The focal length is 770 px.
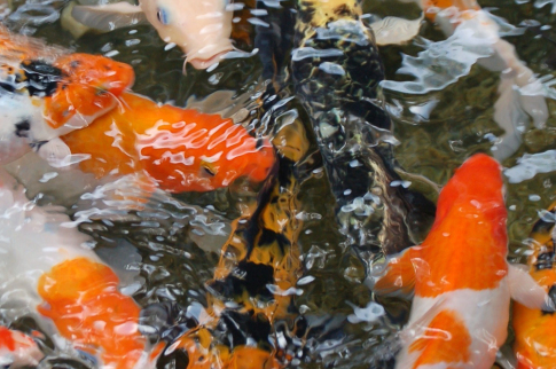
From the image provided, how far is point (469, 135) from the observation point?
11.3 ft

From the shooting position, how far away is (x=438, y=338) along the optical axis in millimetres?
2830

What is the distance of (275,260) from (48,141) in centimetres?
106

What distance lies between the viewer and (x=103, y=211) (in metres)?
3.16

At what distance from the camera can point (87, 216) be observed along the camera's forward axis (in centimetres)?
315

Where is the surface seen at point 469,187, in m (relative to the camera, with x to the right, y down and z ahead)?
(0.74, 0.00, 3.12)

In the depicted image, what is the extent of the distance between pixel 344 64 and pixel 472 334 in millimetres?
1221

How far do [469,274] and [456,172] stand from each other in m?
0.46

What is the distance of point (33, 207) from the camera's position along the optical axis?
10.3 feet

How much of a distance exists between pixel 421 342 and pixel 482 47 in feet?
4.70

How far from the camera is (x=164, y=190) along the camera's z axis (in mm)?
3205

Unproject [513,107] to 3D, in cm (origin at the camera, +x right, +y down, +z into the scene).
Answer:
(102, -35, 350)

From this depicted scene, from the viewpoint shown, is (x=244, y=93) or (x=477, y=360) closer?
(x=477, y=360)

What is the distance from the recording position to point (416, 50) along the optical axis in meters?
3.57

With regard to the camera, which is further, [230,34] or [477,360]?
[230,34]

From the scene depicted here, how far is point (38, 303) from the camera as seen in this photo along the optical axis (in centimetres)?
301

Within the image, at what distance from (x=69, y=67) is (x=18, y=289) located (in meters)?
0.95

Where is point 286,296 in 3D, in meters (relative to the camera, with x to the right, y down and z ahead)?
(0.02, 0.42, 3.01)

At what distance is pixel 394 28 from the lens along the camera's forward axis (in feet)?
11.7

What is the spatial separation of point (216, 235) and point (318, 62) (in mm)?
888
